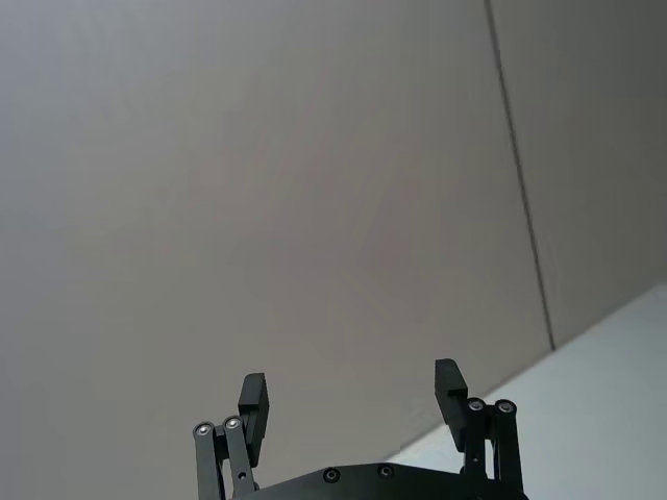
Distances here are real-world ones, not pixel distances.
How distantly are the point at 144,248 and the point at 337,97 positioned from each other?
0.207 metres

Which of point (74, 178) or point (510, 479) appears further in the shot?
point (74, 178)

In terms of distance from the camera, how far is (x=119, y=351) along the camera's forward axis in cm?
30.2

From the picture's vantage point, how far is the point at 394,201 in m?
0.401

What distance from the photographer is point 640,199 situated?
0.575 m

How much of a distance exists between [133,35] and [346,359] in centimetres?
31.7

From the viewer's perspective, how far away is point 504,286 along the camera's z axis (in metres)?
0.472

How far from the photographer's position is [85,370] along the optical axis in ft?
0.963

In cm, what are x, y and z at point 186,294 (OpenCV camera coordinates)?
(-11.7, 3.9, 32.2)

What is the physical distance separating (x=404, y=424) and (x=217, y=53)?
386 millimetres

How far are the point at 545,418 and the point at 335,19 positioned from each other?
435mm

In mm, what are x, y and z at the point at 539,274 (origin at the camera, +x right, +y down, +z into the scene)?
(248, 37, 497)

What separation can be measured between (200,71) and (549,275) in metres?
0.448

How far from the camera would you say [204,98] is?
317 mm

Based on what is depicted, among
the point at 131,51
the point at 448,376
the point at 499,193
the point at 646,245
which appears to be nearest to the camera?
the point at 448,376

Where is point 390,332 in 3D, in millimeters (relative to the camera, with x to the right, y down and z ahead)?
(55, 88, 408)

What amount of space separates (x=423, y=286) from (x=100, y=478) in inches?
12.56

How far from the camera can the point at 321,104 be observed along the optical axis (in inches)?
14.21

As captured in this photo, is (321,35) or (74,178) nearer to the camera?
(74,178)

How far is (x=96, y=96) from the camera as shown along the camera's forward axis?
28.5cm

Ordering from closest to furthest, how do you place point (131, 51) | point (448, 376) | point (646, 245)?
point (448, 376) → point (131, 51) → point (646, 245)

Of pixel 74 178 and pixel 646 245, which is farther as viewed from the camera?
pixel 646 245

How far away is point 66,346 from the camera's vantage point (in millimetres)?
287
